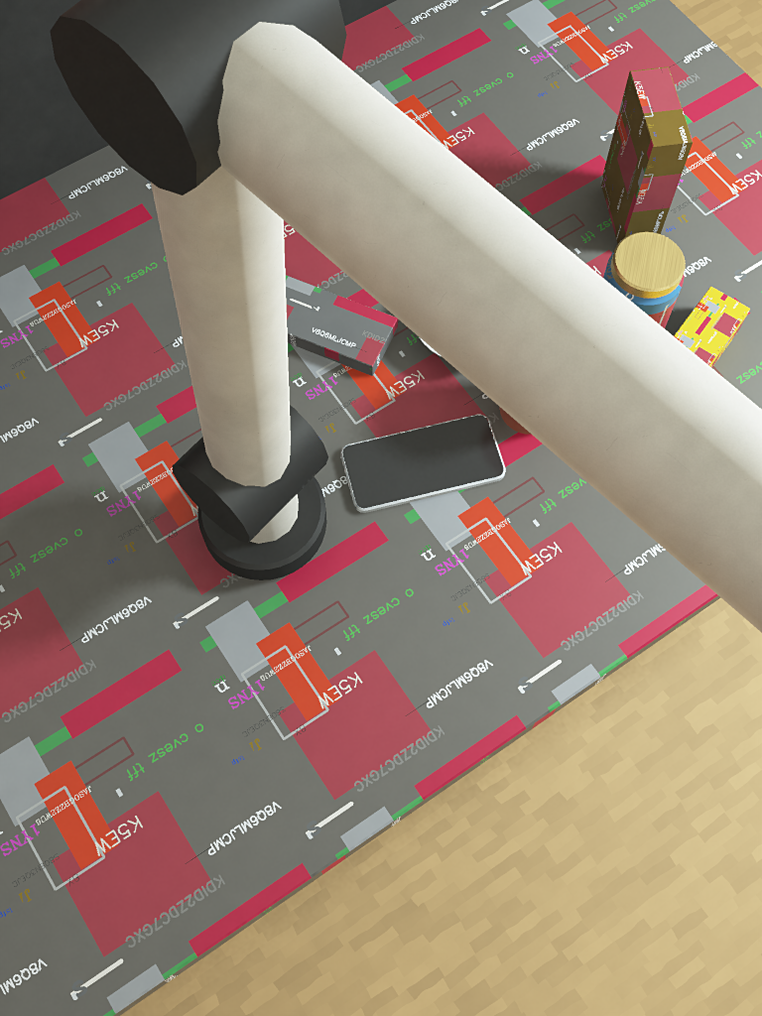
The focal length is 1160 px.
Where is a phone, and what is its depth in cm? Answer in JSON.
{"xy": [422, 463], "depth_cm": 113.6}
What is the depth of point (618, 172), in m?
1.21
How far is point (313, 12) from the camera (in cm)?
51.7
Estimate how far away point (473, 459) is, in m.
1.14
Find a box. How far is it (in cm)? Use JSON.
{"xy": [645, 154], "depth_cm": 111.8}
